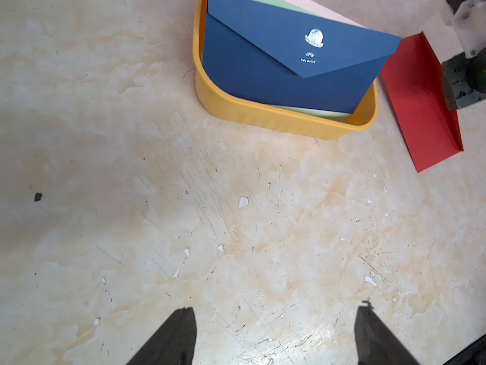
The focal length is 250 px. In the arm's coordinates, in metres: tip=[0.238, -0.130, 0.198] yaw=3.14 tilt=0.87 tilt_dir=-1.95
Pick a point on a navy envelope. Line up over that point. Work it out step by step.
Navy envelope: at (280, 68)
Where the gripper would land: (196, 288)
Gap right in the picture ~ 0.061 m
Gap up in the picture ~ 0.214 m
Picture right, in the arm's axes = (cos(yaw), sin(yaw)) = (cos(3.14), sin(3.14)) = (-1.000, 0.002)
Picture up, in the arm's axes = (-sin(yaw), cos(yaw)) = (-0.002, -1.000)
Move = gap right * picture right + gap up * picture up = 0.061 * (-1.000, 0.002) + 0.214 * (-0.002, -1.000) = (-0.061, -0.214) m
Target = tip + move = (0.238, -0.130) + (-0.061, -0.214) = (0.177, -0.344) m
Distance to move = sqrt((-0.061)**2 + (-0.214)**2) = 0.223 m
Already lined up (within 0.02 m)? 0.223 >= 0.02, so no
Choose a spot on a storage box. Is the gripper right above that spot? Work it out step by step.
Storage box: at (277, 119)
Where the gripper would land: (196, 288)
Gap right in the picture ~ 0.070 m
Gap up in the picture ~ 0.174 m
Picture right, in the arm's axes = (cos(yaw), sin(yaw)) = (cos(3.14), sin(3.14)) = (-1.000, 0.002)
Picture up, in the arm's axes = (-sin(yaw), cos(yaw)) = (-0.002, -1.000)
Move = gap right * picture right + gap up * picture up = 0.070 * (-1.000, 0.002) + 0.174 * (-0.002, -1.000) = (-0.070, -0.174) m
Target = tip + move = (0.238, -0.130) + (-0.070, -0.174) = (0.168, -0.304) m
Distance to move = sqrt((-0.070)**2 + (-0.174)**2) = 0.188 m
Lined up (within 0.02 m)? 0.188 >= 0.02, so no
